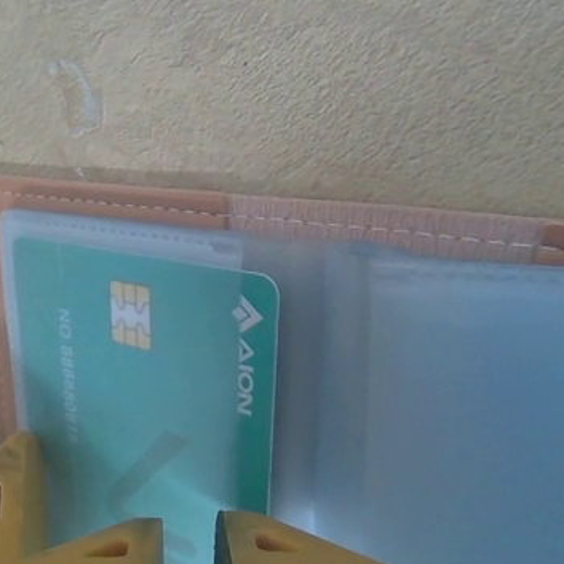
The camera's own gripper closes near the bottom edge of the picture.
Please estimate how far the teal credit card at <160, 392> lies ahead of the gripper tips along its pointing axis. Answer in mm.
21

